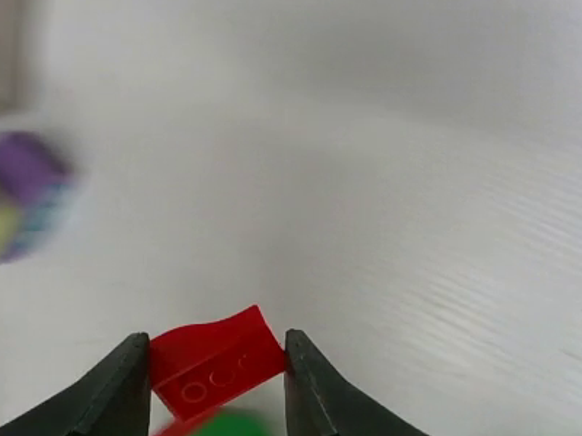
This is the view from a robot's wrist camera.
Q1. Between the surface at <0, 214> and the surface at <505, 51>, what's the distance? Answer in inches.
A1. 8 in

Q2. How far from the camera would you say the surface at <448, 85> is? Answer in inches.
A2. 8 in

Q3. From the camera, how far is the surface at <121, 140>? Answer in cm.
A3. 26 cm

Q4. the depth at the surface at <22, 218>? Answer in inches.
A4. 10 in

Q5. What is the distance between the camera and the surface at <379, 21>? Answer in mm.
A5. 205 mm

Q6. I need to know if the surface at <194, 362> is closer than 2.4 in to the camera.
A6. no

